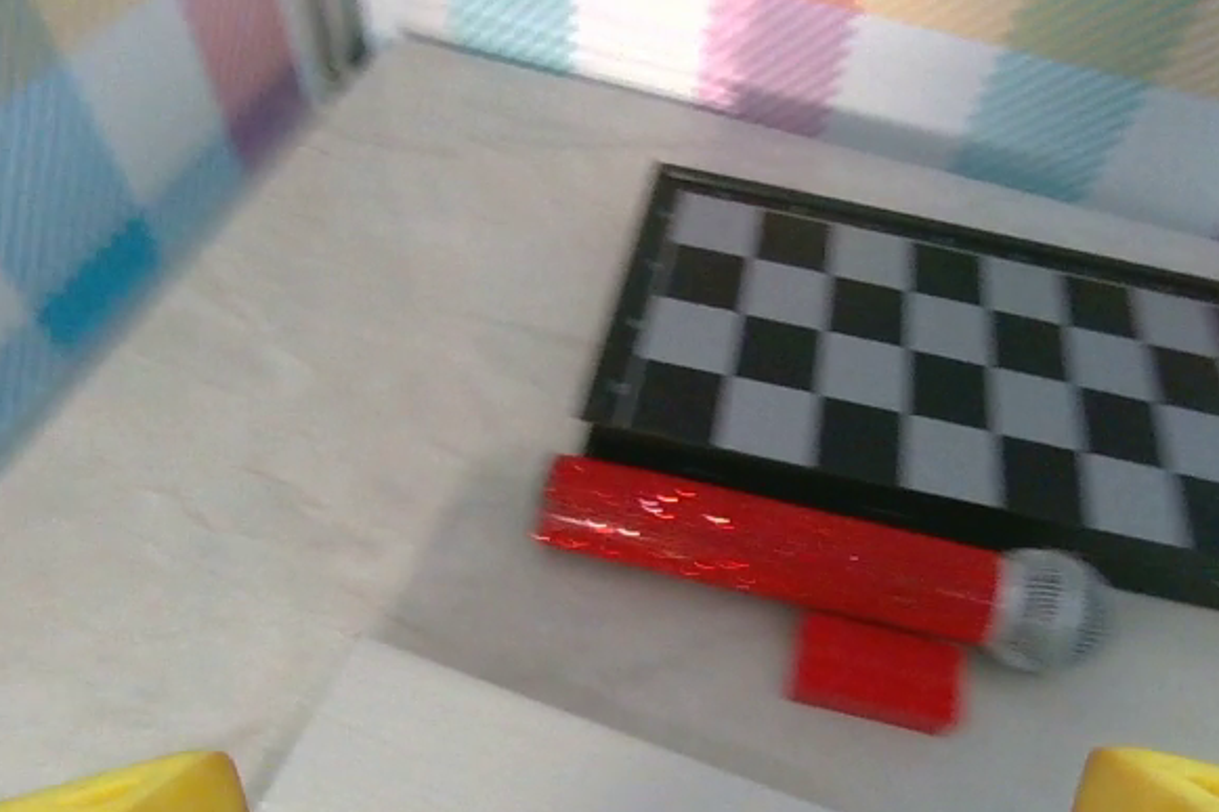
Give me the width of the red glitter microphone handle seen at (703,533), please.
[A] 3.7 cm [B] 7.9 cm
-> [A] 3.7 cm
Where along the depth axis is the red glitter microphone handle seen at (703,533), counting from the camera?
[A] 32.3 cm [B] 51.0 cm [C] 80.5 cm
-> [A] 32.3 cm
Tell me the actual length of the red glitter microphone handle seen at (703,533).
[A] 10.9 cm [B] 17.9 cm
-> [B] 17.9 cm
